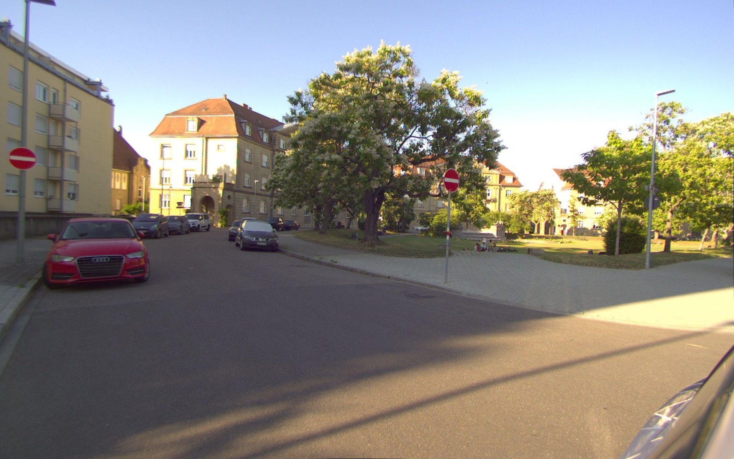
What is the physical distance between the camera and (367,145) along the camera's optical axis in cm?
1411

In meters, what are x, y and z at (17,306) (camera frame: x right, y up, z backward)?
(-5.20, -1.19, -5.73)

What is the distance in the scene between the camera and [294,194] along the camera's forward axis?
37.0 meters

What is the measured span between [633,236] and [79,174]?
5024cm

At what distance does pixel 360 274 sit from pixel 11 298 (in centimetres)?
751

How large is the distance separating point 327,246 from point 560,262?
10947mm

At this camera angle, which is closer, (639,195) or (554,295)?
(554,295)

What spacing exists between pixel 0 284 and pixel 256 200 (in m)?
60.2

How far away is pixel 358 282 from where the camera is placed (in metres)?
9.41

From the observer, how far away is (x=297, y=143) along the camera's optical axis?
1754cm

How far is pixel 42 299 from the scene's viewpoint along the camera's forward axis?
22.0 feet

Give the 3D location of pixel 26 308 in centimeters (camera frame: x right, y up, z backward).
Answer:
(-539, -128, -610)

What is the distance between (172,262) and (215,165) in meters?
52.4

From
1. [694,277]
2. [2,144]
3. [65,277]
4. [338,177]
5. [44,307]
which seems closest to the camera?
[44,307]

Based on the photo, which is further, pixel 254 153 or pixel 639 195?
pixel 254 153

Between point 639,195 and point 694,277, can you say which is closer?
point 694,277

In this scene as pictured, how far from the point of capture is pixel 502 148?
59.4ft

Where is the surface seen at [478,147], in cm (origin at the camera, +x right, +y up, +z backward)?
(529, 339, -1721)

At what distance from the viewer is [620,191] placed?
1829 centimetres

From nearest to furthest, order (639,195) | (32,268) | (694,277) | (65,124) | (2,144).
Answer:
(32,268) → (694,277) → (639,195) → (2,144) → (65,124)

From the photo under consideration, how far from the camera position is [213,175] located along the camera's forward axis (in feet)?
188

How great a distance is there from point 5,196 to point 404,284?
35.7 meters

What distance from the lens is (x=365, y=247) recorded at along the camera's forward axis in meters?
18.5
